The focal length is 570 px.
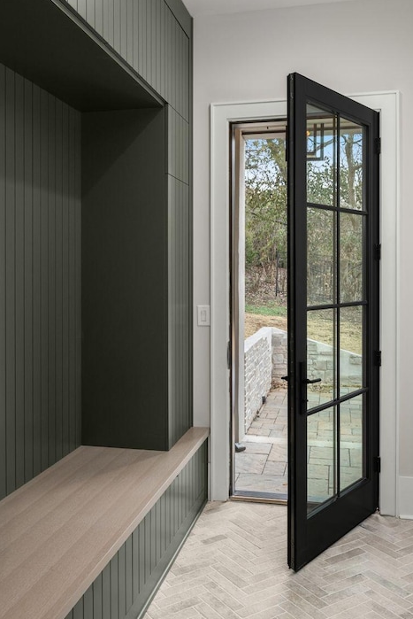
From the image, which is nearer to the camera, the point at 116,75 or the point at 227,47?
the point at 116,75

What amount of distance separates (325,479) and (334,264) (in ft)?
3.51

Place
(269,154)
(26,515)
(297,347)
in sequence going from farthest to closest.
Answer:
(269,154)
(297,347)
(26,515)

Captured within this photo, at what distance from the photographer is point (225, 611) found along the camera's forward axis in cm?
226

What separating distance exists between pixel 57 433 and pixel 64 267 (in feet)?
2.63

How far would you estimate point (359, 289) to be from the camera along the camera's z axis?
3067mm

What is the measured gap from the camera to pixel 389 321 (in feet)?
10.4

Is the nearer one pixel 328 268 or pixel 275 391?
pixel 328 268

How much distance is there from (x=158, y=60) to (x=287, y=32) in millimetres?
935

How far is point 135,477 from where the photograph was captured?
8.25ft

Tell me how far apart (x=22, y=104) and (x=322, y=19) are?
179 cm

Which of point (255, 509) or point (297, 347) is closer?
point (297, 347)

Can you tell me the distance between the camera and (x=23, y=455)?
2.45 m

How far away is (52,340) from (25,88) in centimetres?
111

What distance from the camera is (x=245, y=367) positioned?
16.4 feet

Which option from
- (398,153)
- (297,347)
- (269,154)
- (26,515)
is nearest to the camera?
(26,515)

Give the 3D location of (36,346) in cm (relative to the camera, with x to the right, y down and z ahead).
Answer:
(-76, 17, 258)

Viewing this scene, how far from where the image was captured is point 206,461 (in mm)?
3362

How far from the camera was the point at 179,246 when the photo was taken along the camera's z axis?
3106 millimetres

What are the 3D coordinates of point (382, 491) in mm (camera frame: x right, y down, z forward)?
(980, 1010, 3173)

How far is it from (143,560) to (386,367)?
1.69 m

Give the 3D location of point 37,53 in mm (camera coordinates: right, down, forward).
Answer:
(-629, -951, 2165)

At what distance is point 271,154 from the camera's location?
5.81m
